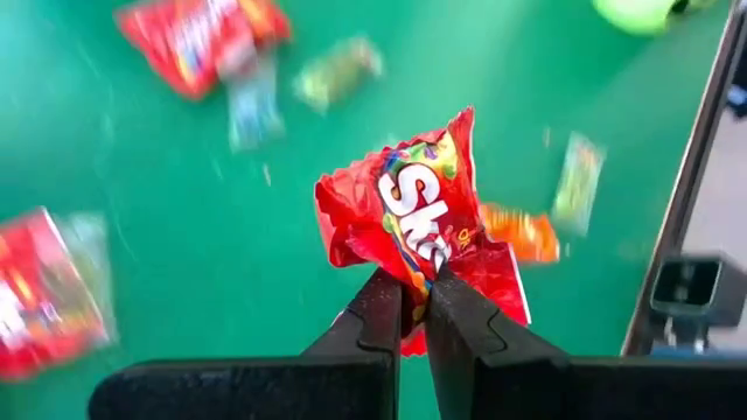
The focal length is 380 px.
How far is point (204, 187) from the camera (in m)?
0.252
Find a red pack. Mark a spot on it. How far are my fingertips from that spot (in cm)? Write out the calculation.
Where the fingertips would meet: pixel (411, 280), depth ≈ 11.0 cm
Red pack: pixel (398, 216), depth ≈ 9.4 cm
Forward = object depth - fingertip depth = 9.4 - 11.0 = -1.6 cm
Right of the fingertips ≈ -0.5 cm
Down from the fingertips ≈ -1.8 cm
Straight-line distance = sqrt(forward^2 + right^2 + down^2) = sqrt((-1.6)^2 + (-0.5)^2 + (-1.8)^2) = 2.5 cm
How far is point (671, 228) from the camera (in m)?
0.315
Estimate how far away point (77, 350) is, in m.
0.220
